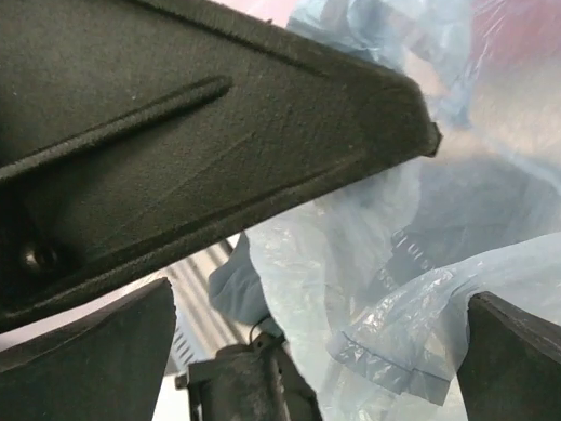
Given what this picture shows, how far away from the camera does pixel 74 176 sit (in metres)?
0.084

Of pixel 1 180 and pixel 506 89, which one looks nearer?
pixel 1 180

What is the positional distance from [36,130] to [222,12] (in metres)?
0.038

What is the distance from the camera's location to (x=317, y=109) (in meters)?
0.078

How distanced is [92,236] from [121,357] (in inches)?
1.49

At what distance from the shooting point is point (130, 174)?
0.083m

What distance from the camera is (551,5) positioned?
1.414 feet

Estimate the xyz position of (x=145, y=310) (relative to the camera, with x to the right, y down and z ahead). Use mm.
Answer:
(-36, 26, 125)

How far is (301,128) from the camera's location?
0.258ft

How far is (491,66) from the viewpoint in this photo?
0.444 meters

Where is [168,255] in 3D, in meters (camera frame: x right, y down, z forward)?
(-0.019, 0.008, 0.081)

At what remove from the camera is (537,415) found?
83 millimetres

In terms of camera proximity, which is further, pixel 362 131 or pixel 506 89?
pixel 506 89

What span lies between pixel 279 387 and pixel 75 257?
0.290 m

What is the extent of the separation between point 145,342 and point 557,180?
0.396 meters

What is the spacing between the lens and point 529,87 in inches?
16.93

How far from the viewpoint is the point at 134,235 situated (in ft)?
0.280

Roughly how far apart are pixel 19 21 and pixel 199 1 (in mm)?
30

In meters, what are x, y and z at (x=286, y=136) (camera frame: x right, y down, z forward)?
(0.001, -0.012, 0.079)

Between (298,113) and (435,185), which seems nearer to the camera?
(298,113)

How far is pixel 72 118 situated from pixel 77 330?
0.046 m
